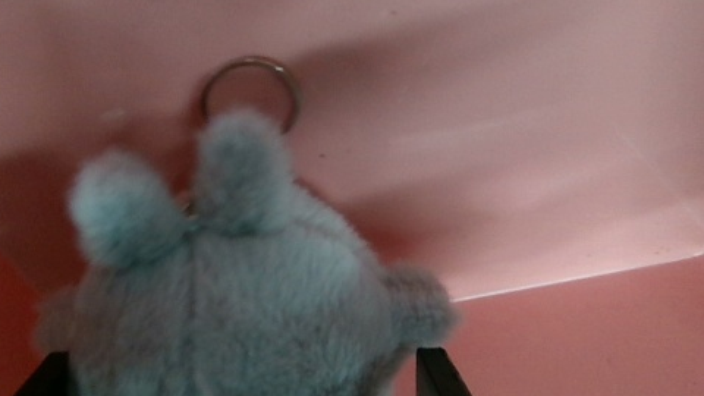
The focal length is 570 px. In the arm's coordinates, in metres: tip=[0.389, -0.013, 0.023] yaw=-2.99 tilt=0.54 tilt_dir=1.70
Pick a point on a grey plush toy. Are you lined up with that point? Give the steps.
Grey plush toy: at (226, 355)
Going straight down, the gripper lands at: (253, 282)
Offset right in the picture ≈ -0.001 m
Offset up in the picture ≈ 0.044 m, ignoring height (the point only appears below the landing spot because of the viewpoint)
Picture right, in the arm's axes = (cos(yaw), sin(yaw)) = (cos(-2.99), sin(-2.99)) = (-0.989, -0.151)
Picture up, in the arm's axes = (-sin(yaw), cos(yaw)) = (0.151, -0.989)
Move = offset right × picture right + offset up × picture up = -0.001 × (-0.989, -0.151) + 0.044 × (0.151, -0.989) = (0.008, -0.043) m
Goal = tip + move = (0.389, -0.013) + (0.008, -0.043) = (0.397, -0.056) m
Distance to move = √(0.008² + (-0.043)²) = 0.044 m
Lined up (within 0.02 m)? 0.044 ≥ 0.02, so no
